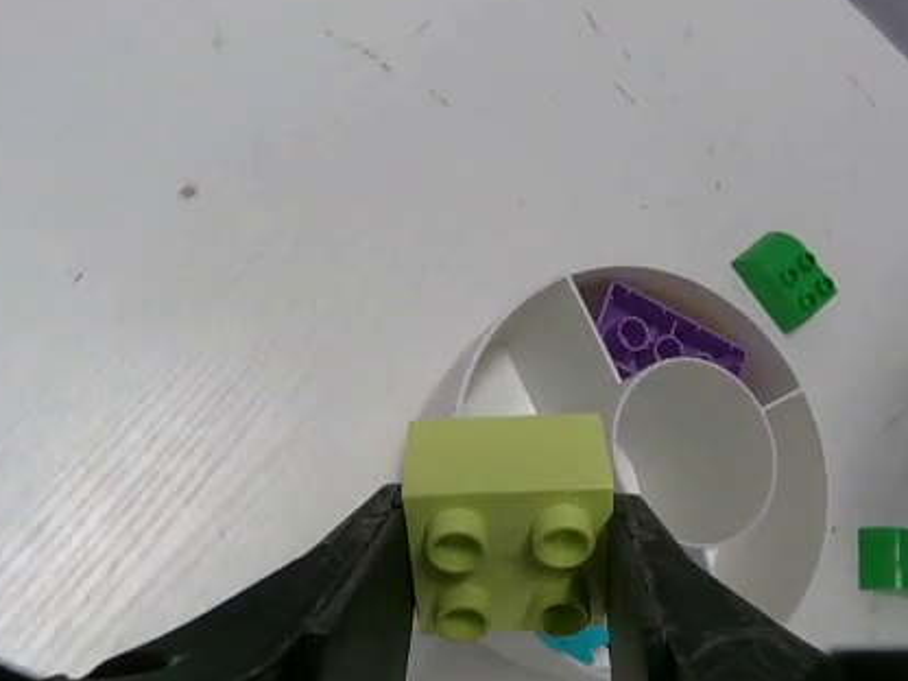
If a grasp were aimed at the exact centre of this view, on which side of the gripper would the purple lego @ [644, 332] be, right or left?
(A) right
(B) left
A
If the dark green lego @ [775, 267] were slid sideways to the farther side edge of the photo, which edge would it reach, left or right?
(A) right
(B) left
B
